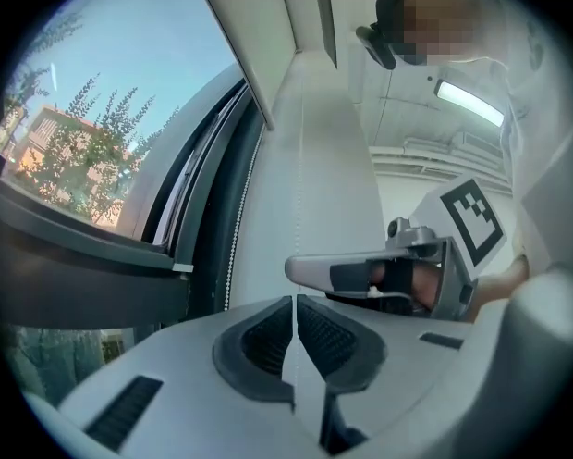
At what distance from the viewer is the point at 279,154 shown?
26.0 cm

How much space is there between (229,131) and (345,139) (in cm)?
22.7

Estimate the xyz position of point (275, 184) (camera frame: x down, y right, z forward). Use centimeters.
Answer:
(-7.9, -1.9, 23.9)

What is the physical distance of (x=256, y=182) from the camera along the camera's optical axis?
252 millimetres

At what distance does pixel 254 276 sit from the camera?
0.660 feet

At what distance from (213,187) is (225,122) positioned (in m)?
0.13

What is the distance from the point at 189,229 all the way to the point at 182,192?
0.223 ft

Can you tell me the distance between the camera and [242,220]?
235 mm

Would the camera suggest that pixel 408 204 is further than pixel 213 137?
Yes

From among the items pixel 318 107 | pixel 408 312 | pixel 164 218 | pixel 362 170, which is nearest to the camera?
pixel 408 312

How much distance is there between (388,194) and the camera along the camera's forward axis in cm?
160.5

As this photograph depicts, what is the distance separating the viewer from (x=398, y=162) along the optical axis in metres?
1.39

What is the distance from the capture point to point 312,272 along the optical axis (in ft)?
0.35

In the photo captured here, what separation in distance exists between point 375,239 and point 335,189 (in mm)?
96

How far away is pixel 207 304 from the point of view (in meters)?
0.17

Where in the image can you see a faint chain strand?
[298,200]

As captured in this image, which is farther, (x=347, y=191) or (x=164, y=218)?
(x=164, y=218)

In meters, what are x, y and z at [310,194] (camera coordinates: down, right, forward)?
(-0.055, 0.037, 0.216)
